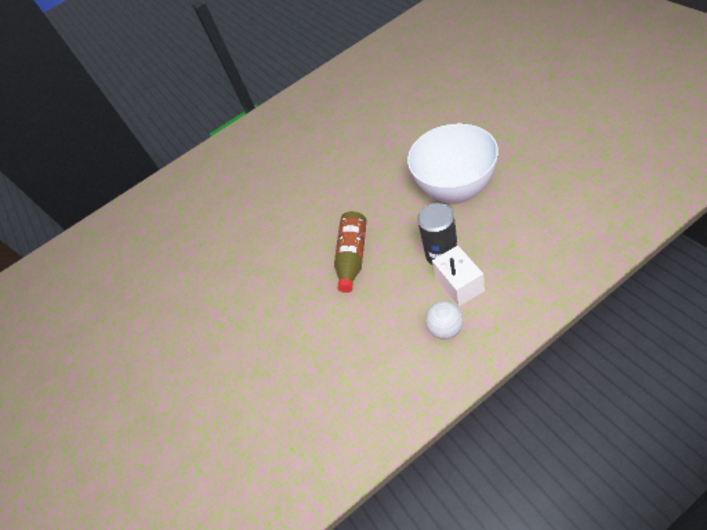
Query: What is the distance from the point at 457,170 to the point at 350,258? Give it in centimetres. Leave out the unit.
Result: 33.2
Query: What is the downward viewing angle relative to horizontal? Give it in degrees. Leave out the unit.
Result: 52
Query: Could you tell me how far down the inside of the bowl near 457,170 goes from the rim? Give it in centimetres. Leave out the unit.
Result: 8.8
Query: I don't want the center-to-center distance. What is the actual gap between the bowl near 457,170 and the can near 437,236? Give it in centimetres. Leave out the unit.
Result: 5.9
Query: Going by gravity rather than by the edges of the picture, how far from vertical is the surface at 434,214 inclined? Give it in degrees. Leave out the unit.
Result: 90
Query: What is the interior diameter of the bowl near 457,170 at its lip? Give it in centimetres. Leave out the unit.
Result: 17.5
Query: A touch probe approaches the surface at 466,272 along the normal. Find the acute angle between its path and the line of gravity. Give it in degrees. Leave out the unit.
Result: 1
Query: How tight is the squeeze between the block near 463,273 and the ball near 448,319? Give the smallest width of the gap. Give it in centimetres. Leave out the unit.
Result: 1.9
